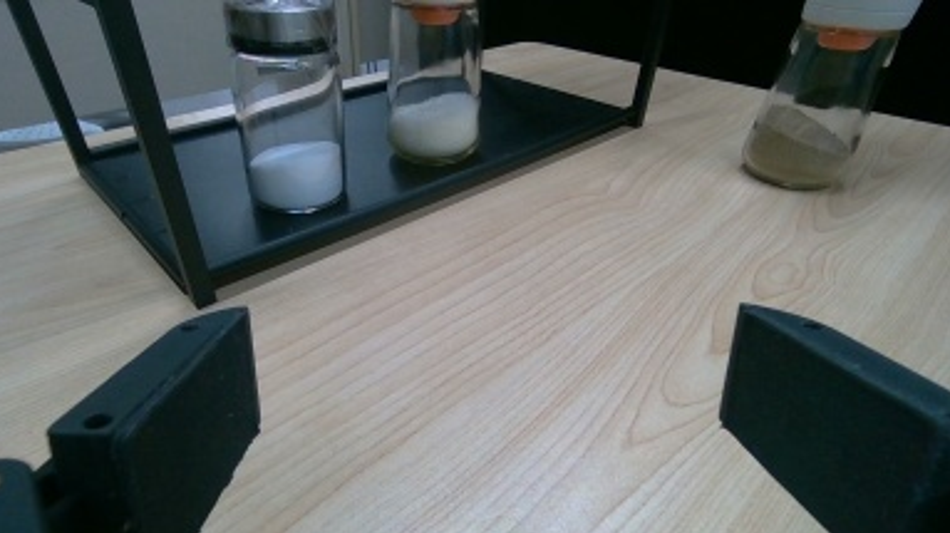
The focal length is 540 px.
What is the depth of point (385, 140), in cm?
41.6
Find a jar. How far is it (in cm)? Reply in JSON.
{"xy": [279, 30], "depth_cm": 26.0}
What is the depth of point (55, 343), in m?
0.241
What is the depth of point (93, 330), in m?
0.247
